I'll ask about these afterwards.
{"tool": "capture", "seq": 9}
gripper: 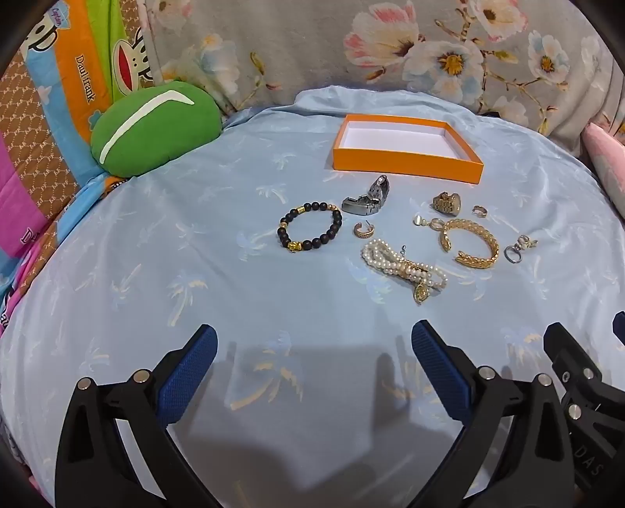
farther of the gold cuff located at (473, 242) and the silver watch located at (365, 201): The silver watch.
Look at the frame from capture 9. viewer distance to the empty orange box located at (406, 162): 276 millimetres.
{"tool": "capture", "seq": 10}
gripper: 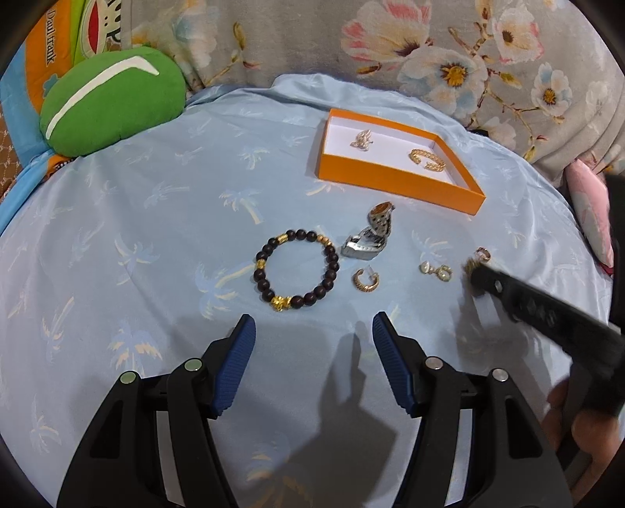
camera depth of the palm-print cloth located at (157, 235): 169 millimetres.
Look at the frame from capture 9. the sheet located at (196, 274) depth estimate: 191 millimetres.
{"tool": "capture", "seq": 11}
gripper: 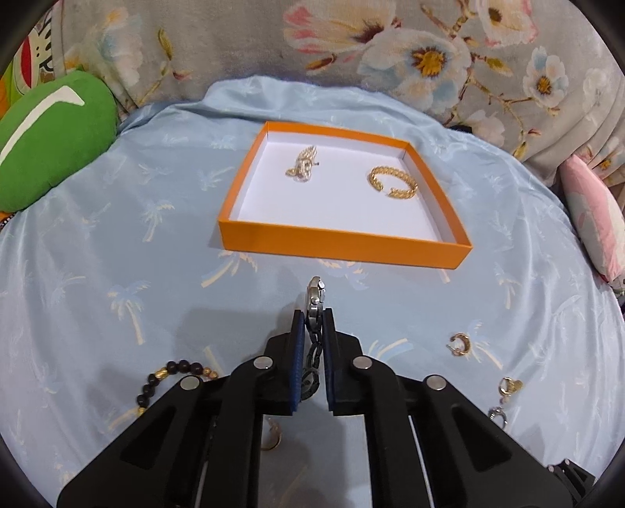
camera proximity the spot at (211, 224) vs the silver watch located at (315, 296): The silver watch located at (315, 296).
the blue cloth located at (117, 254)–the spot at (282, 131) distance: 254 millimetres.
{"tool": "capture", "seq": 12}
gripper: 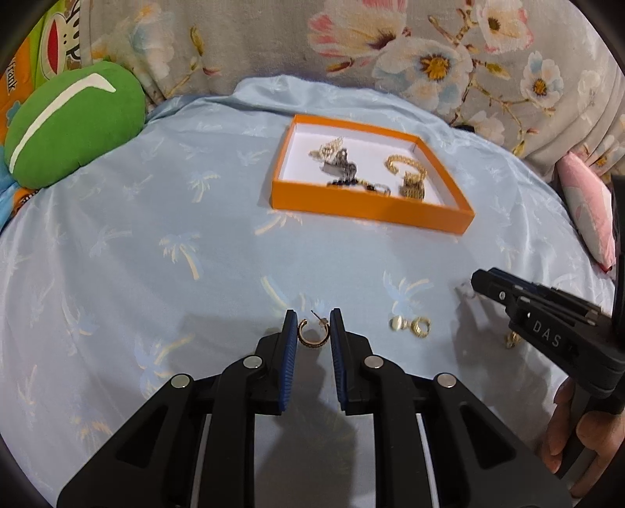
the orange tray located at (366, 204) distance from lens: 209 millimetres.
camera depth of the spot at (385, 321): 152 millimetres.
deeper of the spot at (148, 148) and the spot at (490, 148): The spot at (490, 148).
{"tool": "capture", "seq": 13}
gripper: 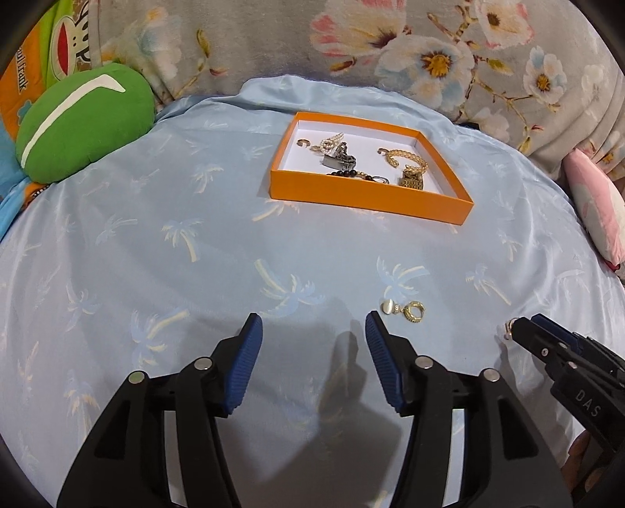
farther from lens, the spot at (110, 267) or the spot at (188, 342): The spot at (110, 267).
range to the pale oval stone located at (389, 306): 148 millimetres.
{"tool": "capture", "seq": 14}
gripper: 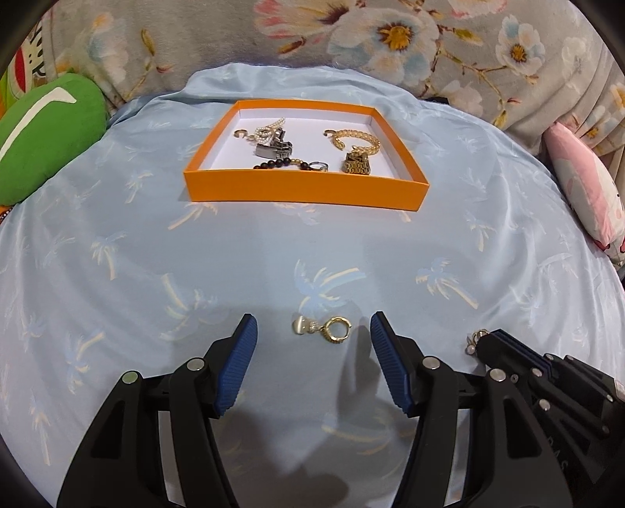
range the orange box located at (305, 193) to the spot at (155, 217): 130 millimetres.
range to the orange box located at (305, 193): 189 millimetres.
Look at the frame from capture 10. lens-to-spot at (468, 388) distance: 62 millimetres.
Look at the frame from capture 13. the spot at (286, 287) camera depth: 157 millimetres.
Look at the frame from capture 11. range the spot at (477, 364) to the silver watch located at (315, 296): 136 millimetres.
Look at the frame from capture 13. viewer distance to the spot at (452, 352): 130 millimetres.
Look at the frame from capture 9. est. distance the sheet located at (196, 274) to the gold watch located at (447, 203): 248 millimetres.
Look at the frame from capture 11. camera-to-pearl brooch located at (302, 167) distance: 260 millimetres.
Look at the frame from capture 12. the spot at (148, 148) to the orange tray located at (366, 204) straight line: 320 millimetres.
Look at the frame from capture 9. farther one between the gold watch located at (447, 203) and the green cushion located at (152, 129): The green cushion.
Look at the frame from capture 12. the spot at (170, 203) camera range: 206 millimetres.
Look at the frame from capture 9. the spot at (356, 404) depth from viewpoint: 111 millimetres.
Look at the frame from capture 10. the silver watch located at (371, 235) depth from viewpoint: 187 millimetres.
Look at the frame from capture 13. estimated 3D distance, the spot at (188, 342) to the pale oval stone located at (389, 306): 126 millimetres.
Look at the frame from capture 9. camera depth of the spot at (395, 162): 279 millimetres.
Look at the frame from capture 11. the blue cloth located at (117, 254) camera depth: 159 millimetres.
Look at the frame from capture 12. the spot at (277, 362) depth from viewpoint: 75 millimetres.
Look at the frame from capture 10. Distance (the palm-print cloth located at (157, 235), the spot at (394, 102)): 479 millimetres.
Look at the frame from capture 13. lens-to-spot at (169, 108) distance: 409 millimetres.
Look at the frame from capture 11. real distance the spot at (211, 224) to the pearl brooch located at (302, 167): 123 millimetres.
